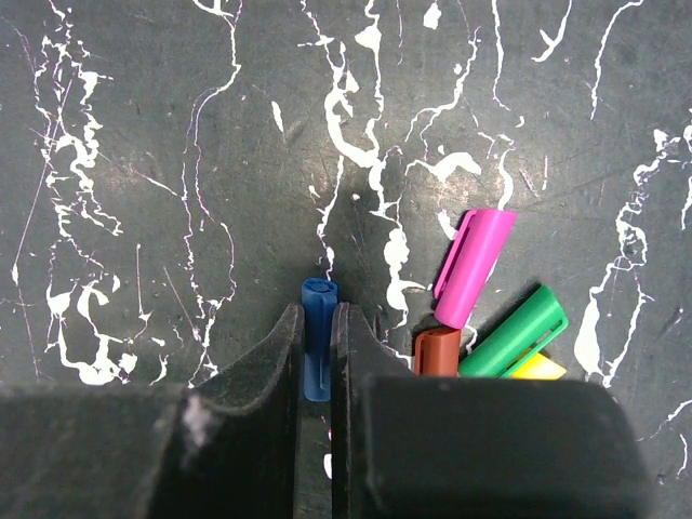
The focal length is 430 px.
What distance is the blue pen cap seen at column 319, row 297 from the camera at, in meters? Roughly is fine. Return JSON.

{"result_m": 0.14}

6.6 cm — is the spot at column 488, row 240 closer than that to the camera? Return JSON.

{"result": false}

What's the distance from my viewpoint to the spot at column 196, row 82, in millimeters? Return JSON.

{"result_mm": 144}

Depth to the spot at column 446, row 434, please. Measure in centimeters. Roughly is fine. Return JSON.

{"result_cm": 3}

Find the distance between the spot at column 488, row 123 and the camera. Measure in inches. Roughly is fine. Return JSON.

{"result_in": 6}

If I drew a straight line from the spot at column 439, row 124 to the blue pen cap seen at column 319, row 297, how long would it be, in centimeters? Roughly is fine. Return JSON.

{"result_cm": 7}

